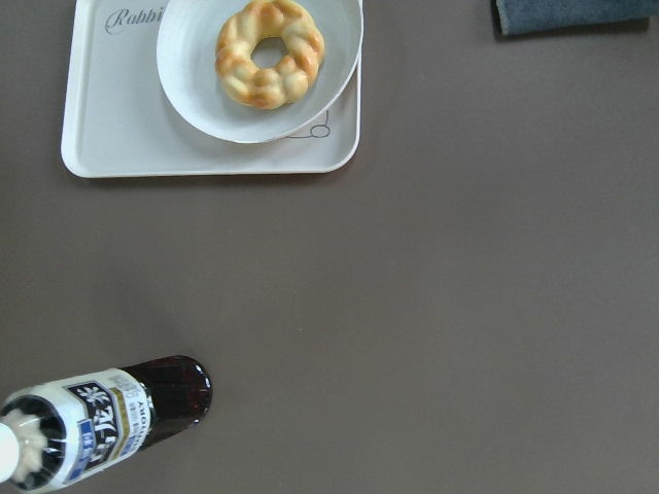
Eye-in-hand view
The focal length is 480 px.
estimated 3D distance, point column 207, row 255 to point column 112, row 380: 15.6 cm
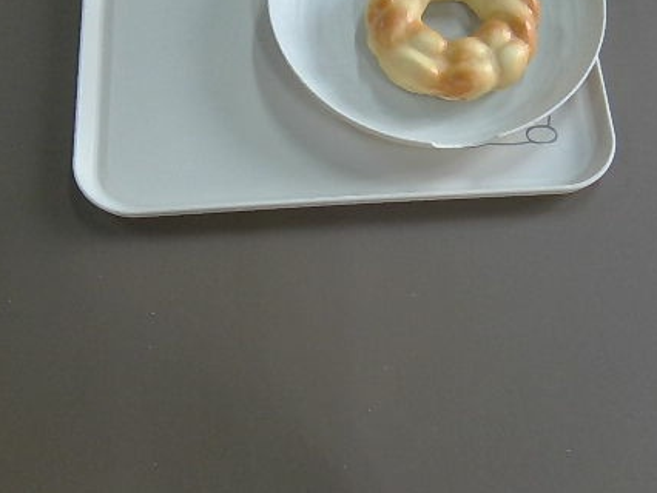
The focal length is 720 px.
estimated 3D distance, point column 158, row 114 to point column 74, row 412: 17.5 cm
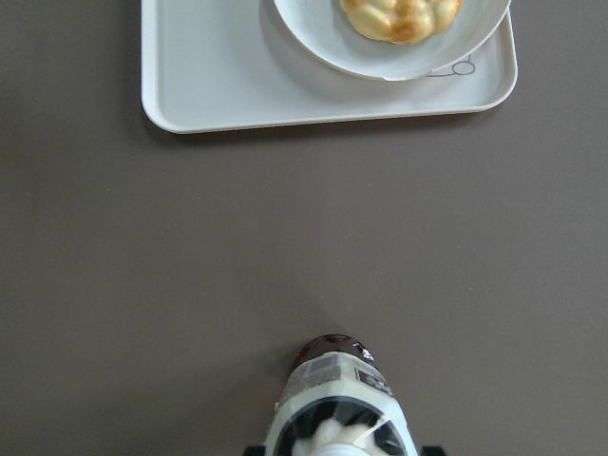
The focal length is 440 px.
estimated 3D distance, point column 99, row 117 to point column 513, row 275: 36.7 cm
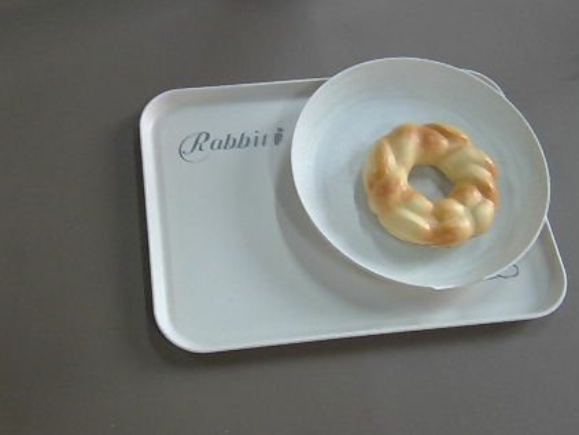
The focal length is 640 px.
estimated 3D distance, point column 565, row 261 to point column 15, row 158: 43.6 cm
